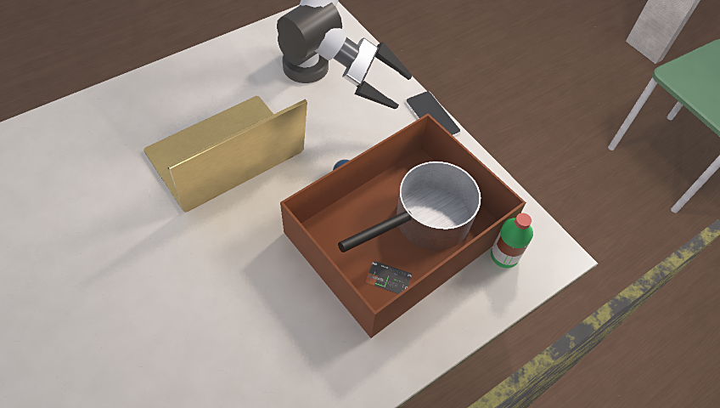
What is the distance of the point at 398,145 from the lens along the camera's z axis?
1316 millimetres

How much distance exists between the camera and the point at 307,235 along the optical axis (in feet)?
3.692

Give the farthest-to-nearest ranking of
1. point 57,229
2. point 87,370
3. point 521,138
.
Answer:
point 521,138
point 57,229
point 87,370

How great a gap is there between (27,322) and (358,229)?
2.228 feet

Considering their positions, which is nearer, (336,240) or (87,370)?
(87,370)

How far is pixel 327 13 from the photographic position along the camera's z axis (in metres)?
1.168

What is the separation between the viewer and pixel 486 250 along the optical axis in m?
1.257

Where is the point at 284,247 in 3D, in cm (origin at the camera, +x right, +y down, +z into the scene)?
(-16.0, 9.3, 124.1)

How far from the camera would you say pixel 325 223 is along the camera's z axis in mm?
1276

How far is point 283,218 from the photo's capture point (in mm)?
1204

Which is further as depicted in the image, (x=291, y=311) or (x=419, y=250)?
(x=419, y=250)

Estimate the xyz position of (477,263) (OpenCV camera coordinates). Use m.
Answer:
(0.251, 0.126, 1.242)

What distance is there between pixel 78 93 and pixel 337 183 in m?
0.723

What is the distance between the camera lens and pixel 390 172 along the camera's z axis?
1.360m

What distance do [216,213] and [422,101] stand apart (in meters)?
0.588

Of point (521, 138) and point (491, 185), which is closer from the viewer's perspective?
point (491, 185)

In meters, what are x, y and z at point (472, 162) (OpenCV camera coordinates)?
(0.244, -0.089, 1.260)

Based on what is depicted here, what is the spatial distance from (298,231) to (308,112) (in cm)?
40.5

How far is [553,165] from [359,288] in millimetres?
1643

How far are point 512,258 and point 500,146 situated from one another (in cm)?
148.1

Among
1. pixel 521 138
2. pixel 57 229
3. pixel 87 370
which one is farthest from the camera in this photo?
pixel 521 138

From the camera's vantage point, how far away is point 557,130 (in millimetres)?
2669

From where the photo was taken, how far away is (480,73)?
2.850 m
